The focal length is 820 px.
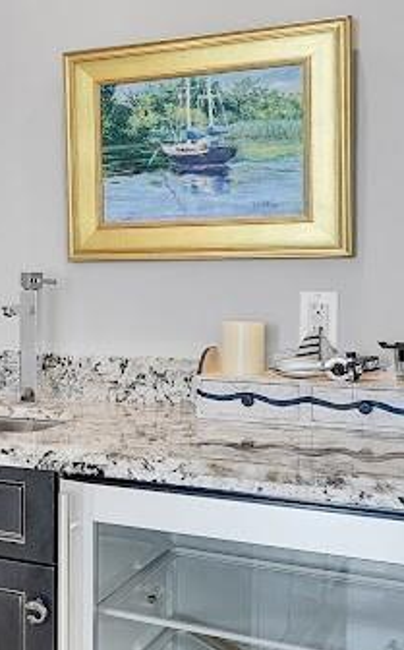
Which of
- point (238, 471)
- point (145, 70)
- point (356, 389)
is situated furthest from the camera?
point (145, 70)

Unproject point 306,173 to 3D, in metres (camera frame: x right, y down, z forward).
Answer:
(0.25, -0.37, 1.96)

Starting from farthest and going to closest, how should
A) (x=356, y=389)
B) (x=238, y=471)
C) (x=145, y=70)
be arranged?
(x=145, y=70)
(x=356, y=389)
(x=238, y=471)

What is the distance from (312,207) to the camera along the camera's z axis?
1.96 metres

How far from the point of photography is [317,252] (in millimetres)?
1963

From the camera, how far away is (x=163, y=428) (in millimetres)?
1834

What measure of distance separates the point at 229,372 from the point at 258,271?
268 mm

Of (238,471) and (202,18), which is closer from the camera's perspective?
(238,471)

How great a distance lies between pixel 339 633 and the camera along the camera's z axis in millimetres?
1519

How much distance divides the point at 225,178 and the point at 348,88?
0.37 meters

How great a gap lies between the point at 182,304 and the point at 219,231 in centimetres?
22

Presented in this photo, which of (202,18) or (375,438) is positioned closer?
(375,438)

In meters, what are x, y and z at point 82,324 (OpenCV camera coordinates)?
(-0.33, -0.01, 2.25)

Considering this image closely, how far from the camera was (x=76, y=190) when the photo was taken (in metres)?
2.19

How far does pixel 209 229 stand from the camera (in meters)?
2.07

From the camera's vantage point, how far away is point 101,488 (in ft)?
5.21

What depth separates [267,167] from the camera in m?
2.01

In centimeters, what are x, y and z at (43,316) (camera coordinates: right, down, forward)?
(-44, -3, 228)

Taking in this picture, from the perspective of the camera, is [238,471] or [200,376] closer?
[238,471]

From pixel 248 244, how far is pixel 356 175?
310 mm

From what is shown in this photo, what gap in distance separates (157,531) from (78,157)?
3.48ft

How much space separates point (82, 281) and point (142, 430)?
585mm

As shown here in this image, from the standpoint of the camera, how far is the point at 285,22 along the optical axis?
1988 mm
